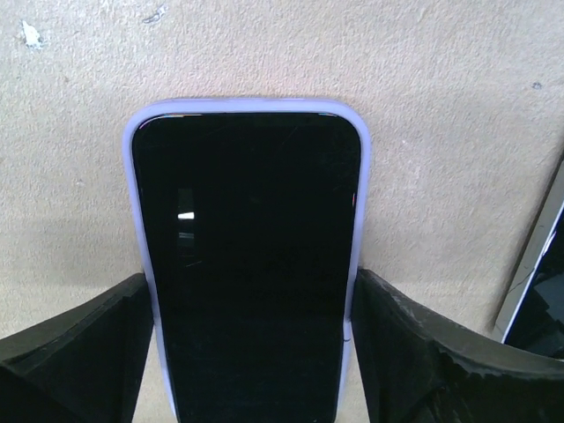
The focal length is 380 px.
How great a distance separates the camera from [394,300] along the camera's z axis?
107mm

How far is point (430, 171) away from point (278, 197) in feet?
0.176

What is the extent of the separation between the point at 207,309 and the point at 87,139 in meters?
0.072

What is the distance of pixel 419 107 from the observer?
0.121 meters

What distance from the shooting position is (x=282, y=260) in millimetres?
132

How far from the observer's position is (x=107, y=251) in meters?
0.142

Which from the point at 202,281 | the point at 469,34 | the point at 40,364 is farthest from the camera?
the point at 202,281

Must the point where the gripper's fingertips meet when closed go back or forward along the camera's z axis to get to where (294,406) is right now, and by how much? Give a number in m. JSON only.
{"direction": "forward", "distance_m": 0.019}

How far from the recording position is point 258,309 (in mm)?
141

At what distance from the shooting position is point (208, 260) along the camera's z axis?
13.1cm

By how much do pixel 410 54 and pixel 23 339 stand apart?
0.405 ft

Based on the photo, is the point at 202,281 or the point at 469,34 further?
the point at 202,281

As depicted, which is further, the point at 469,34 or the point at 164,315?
the point at 164,315

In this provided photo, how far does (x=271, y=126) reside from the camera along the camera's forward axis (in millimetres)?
113

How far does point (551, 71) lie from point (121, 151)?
138mm

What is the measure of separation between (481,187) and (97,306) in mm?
130

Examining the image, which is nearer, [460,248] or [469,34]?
[469,34]

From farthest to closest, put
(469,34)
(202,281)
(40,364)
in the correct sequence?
(202,281), (469,34), (40,364)

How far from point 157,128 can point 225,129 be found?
0.021 metres

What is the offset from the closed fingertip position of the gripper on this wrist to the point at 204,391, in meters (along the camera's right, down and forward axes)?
(-0.023, 0.051, 0.012)

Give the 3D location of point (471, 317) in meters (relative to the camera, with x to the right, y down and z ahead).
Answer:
(0.082, 0.046, 0.164)

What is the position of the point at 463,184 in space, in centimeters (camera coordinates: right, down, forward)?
(6.4, -0.9, 13.4)

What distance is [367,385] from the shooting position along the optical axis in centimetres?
11.7

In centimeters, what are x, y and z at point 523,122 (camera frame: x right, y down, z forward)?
(7.9, -2.9, 12.4)

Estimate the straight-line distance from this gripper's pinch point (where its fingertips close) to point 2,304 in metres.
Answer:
0.106

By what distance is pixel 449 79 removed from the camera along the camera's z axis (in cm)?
11.7

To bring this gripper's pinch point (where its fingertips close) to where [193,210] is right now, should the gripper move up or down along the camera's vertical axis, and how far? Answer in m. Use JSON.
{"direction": "up", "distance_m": 0.027}
